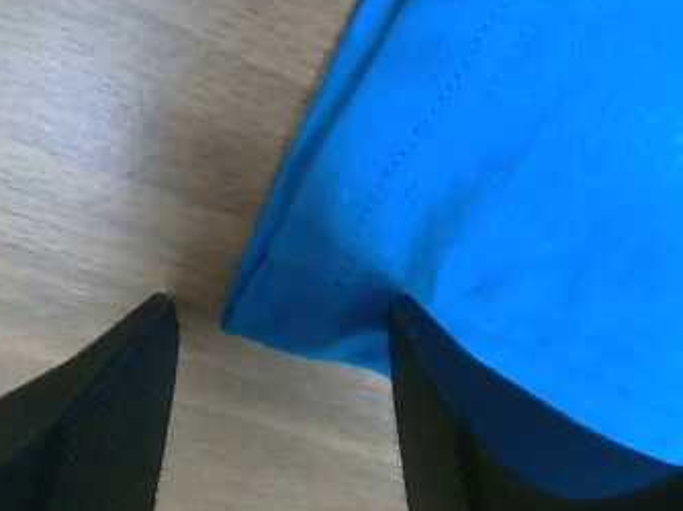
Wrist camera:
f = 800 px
Along the camera's viewing axis, point (563, 264) is 15cm out.
The image puts point (27, 184) at a depth of 14cm.
The range from the camera to point (489, 405) is 9cm.
Point (256, 248) appears at a camera distance of 14cm.
The estimated depth of point (508, 1) from the camera is 13cm.
Point (444, 82) appears at a camera distance of 13cm.
A straight line from point (27, 184) to point (489, 405) would be 9cm long.
